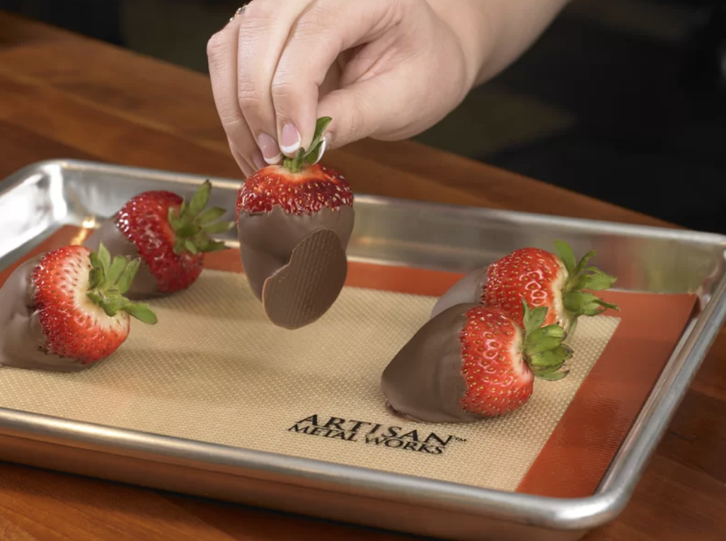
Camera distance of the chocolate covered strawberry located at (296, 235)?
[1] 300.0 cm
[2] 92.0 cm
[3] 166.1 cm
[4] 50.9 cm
[4] 50.9 cm
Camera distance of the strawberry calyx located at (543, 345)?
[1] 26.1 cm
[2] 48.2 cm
[2] 48.2 cm
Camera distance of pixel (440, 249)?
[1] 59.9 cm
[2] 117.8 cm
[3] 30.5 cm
[1] 59.9 cm
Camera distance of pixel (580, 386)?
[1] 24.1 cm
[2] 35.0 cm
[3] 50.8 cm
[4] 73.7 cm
[3] 50.8 cm
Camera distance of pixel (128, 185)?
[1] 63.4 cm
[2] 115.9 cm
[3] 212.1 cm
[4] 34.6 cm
[1] 63.4 cm
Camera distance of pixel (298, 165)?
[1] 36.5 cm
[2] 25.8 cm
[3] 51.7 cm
[3] 51.7 cm
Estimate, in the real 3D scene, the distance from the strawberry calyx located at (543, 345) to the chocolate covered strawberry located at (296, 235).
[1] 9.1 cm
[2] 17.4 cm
[1] 9.1 cm
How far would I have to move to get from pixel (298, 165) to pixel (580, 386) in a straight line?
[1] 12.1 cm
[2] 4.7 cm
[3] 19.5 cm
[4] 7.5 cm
[1] 12.1 cm
